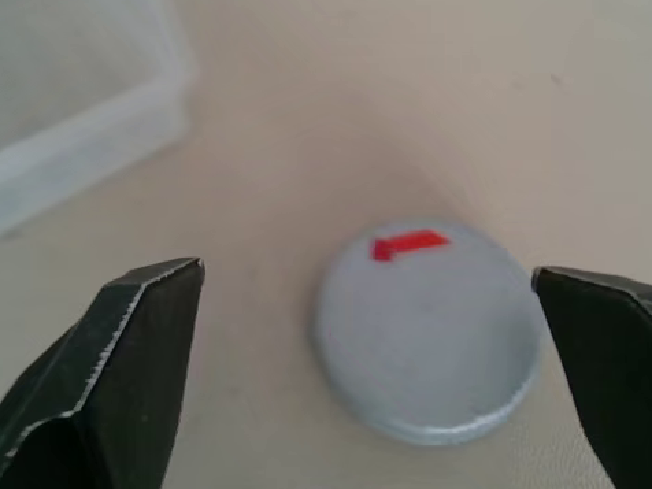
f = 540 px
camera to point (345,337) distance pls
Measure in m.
0.124

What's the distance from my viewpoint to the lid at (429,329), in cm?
12.4

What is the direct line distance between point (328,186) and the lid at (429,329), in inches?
1.9

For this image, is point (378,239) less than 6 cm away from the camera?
No.

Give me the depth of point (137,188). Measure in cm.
15.2

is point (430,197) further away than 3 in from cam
Yes.

